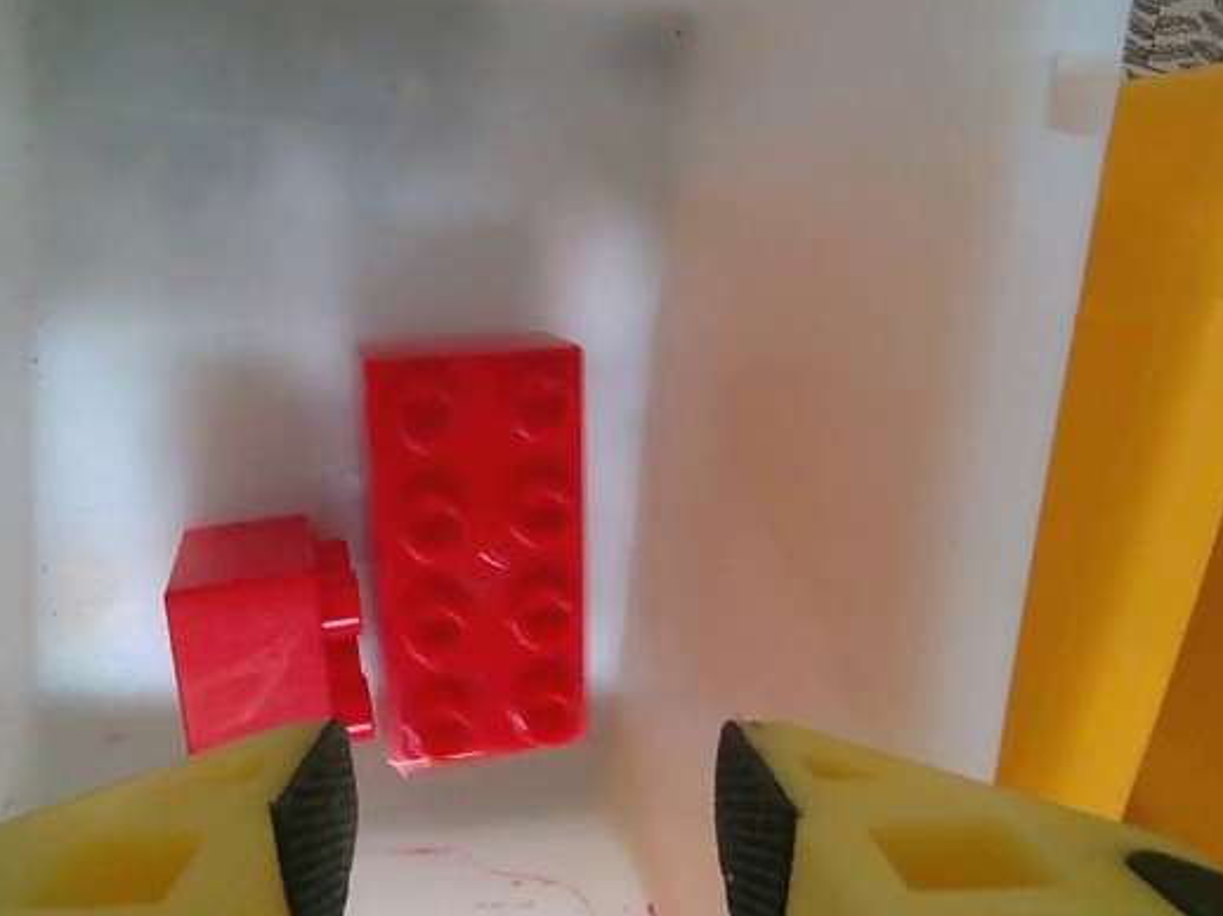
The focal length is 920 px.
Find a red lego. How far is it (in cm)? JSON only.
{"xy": [475, 426], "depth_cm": 13.0}
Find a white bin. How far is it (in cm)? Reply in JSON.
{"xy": [123, 138], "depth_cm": 13.4}
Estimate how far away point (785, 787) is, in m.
0.07
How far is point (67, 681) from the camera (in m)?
0.14
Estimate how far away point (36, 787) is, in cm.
14.6
